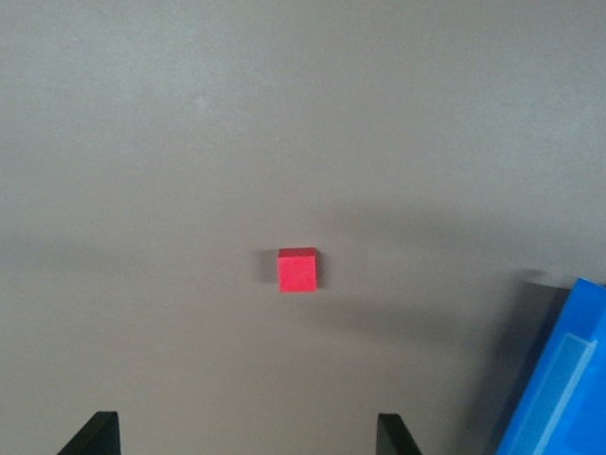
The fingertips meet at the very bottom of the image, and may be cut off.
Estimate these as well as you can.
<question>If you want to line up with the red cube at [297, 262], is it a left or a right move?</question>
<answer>I'm going with right.</answer>
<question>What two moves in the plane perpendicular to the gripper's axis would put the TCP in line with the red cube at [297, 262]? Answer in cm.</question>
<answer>Move 3 centimeters right and 5 centimeters up.</answer>
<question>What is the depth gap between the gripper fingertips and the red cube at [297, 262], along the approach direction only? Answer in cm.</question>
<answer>Close to 25 centimeters.</answer>
